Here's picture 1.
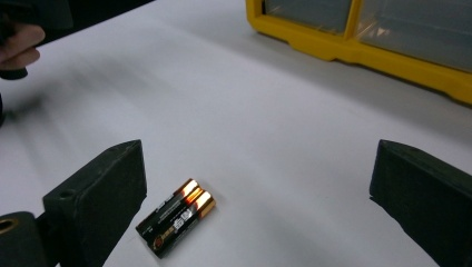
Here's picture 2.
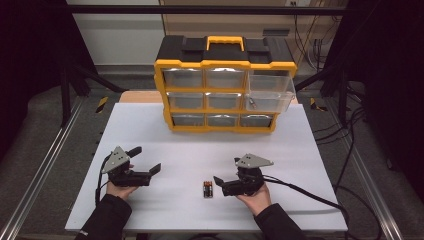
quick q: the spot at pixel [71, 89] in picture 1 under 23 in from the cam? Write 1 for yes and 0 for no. 1
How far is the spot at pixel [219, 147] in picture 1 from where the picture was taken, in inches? Approx. 8.1 in
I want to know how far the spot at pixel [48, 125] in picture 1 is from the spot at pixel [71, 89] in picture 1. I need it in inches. Approx. 2.5 in
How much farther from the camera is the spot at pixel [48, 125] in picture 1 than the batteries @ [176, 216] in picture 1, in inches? Approx. 3.9 in
